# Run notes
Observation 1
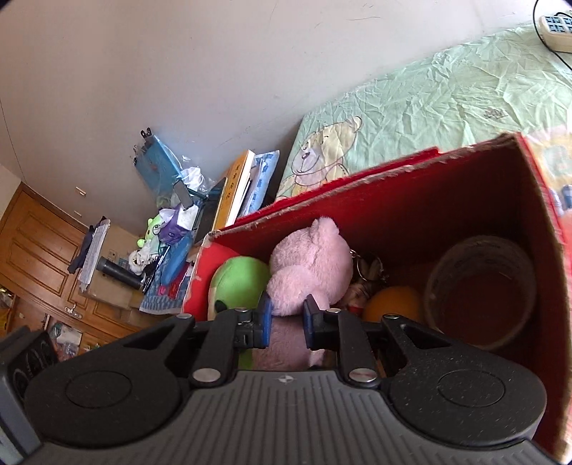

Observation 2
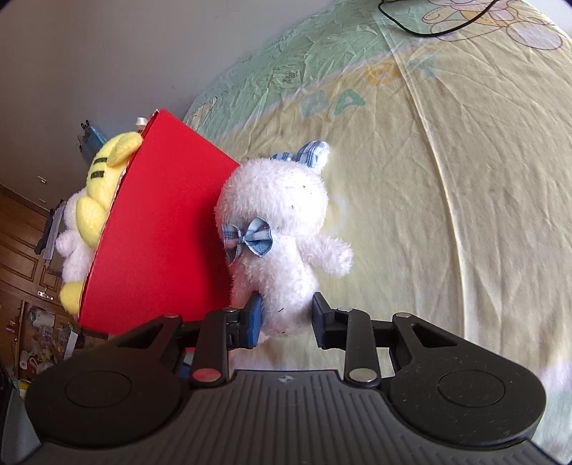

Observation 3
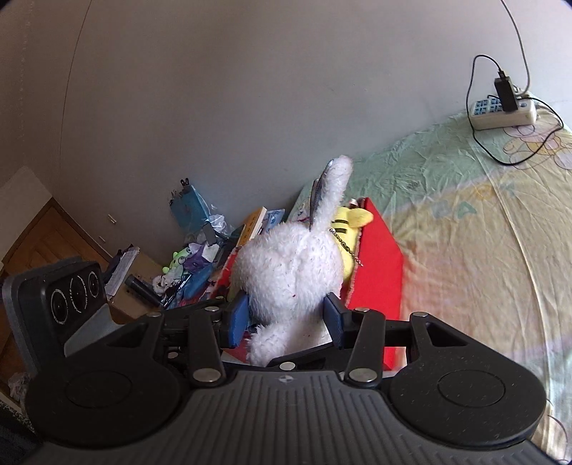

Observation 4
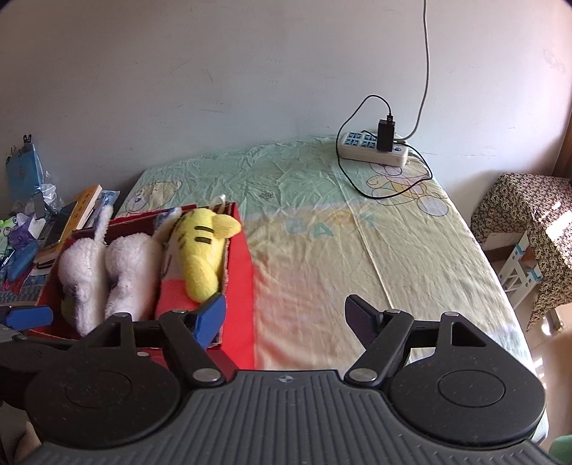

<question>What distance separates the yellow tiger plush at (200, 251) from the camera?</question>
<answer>24.7 centimetres.</answer>
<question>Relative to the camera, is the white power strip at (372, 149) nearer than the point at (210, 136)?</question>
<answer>Yes.</answer>
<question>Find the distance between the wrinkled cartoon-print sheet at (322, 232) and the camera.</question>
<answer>45.3 centimetres.</answer>
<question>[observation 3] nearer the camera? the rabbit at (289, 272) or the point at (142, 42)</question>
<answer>The rabbit at (289, 272).</answer>
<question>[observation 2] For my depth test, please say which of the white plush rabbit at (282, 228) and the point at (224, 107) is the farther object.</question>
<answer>The point at (224, 107).</answer>
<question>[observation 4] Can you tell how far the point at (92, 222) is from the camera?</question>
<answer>57.3 centimetres.</answer>
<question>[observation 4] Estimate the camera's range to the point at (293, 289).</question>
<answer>38.0 centimetres.</answer>
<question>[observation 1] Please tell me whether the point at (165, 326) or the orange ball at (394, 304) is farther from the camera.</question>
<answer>The orange ball at (394, 304).</answer>
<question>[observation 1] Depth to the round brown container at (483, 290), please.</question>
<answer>17.4 centimetres.</answer>
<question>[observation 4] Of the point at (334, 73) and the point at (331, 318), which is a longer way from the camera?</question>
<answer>The point at (334, 73).</answer>
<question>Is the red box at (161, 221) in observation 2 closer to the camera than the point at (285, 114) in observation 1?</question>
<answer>Yes.</answer>
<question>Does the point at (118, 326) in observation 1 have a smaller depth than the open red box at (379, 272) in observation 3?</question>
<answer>No.</answer>
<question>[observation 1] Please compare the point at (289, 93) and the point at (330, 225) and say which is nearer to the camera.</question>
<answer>The point at (330, 225).</answer>
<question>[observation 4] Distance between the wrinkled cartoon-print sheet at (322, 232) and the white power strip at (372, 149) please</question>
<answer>26.7 centimetres.</answer>
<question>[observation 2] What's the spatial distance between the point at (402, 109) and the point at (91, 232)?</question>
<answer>26.3 centimetres.</answer>
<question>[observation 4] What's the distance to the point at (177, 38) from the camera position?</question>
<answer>48.1 centimetres.</answer>
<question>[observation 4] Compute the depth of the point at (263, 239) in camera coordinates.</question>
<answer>45.6 centimetres.</answer>
